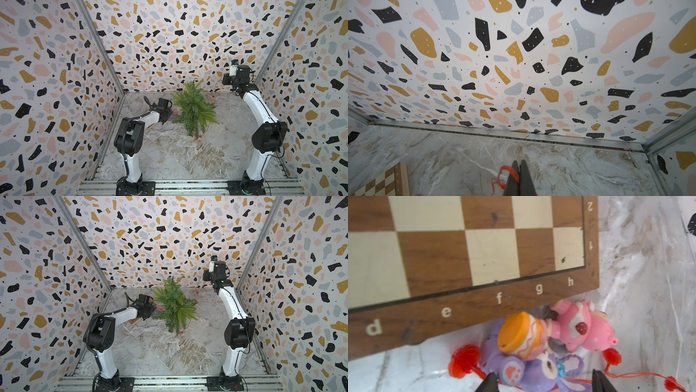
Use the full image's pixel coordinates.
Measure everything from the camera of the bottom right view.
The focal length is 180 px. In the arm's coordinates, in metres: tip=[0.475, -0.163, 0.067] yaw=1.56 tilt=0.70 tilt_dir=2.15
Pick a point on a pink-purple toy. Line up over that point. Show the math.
Pink-purple toy: pixel (532, 371)
Going straight down, the gripper lands at: (531, 366)
Gap right in the image: about 0.000 m
Gap up in the image: about -0.003 m
Image right, in the arm's axes = (cos(yaw), sin(yaw)) = (cos(1.56), sin(1.56)) = (0.011, 1.000)
Image up, in the arm's axes = (-sin(yaw), cos(yaw)) = (-1.000, 0.011)
Move = gap right * image right + gap up * image up = 0.000 * (0.011, 1.000) + (-0.003) * (-1.000, 0.011) = (0.003, 0.000) m
Goal = tip + move = (0.475, -0.163) + (0.003, 0.000) = (0.478, -0.163) m
Length of the move = sqrt(0.003^2 + 0.000^2) = 0.003 m
Lined up to begin with (within 0.02 m)? 0.003 < 0.02, so yes
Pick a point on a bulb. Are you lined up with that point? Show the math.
Bulb: pixel (463, 361)
Going straight down, the gripper lands at: (531, 366)
Gap right in the image: about -0.034 m
Gap up in the image: about 0.003 m
Image right, in the arm's axes = (cos(yaw), sin(yaw)) = (cos(1.56), sin(1.56)) = (0.011, 1.000)
Image up, in the arm's axes = (-sin(yaw), cos(yaw)) = (-1.000, 0.011)
Move = gap right * image right + gap up * image up = -0.034 * (0.011, 1.000) + 0.003 * (-1.000, 0.011) = (-0.003, -0.034) m
Goal = tip + move = (0.475, -0.163) + (-0.003, -0.034) = (0.472, -0.197) m
Length of the move = sqrt((-0.003)^2 + (-0.034)^2) = 0.034 m
Lined up (within 0.02 m)? 0.034 >= 0.02, so no
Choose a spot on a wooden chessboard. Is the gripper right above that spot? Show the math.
Wooden chessboard: pixel (433, 210)
Going straight down, the gripper lands at: (531, 366)
Gap right in the image: about -0.046 m
Gap up in the image: about 0.081 m
Image right, in the arm's axes = (cos(yaw), sin(yaw)) = (cos(1.56), sin(1.56)) = (0.011, 1.000)
Image up, in the arm's axes = (-sin(yaw), cos(yaw)) = (-1.000, 0.011)
Move = gap right * image right + gap up * image up = -0.046 * (0.011, 1.000) + 0.081 * (-1.000, 0.011) = (-0.082, -0.045) m
Goal = tip + move = (0.475, -0.163) + (-0.082, -0.045) = (0.393, -0.208) m
Length of the move = sqrt((-0.082)^2 + (-0.045)^2) = 0.094 m
Lined up (within 0.02 m)? 0.094 >= 0.02, so no
